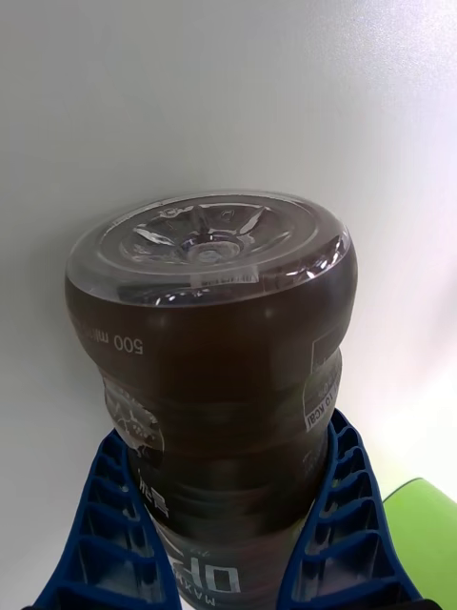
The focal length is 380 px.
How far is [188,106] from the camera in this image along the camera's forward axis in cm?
11.1

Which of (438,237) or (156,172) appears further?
(438,237)

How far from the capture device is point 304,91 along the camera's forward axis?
130mm

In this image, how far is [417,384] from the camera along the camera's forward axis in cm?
28.3

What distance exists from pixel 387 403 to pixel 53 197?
0.25 meters

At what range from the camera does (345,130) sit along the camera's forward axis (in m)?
0.15

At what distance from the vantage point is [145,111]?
0.10 meters

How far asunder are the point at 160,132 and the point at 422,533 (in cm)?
37.7

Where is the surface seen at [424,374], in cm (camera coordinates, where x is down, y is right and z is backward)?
(5.0, 15.1, -28.2)

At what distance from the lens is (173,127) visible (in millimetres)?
111

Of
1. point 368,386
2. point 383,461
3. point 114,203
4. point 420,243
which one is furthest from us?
point 383,461

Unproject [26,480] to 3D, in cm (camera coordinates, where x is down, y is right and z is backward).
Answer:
(6.2, -7.1, -13.2)

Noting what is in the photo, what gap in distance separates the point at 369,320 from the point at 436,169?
85 mm

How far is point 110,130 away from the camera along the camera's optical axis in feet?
0.34

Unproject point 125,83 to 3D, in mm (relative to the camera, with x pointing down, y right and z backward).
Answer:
(-60, -27, -100)

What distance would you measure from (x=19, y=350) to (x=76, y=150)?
61mm

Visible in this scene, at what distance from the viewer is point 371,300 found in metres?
0.20

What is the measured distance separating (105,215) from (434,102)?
15.7 centimetres

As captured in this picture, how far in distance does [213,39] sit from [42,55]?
4.8 centimetres

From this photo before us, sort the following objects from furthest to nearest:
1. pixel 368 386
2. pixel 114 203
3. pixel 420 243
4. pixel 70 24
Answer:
pixel 368 386 → pixel 420 243 → pixel 114 203 → pixel 70 24

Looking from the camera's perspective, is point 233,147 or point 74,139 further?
point 233,147

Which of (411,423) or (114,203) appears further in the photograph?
(411,423)

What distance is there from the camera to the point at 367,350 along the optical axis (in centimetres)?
22.3
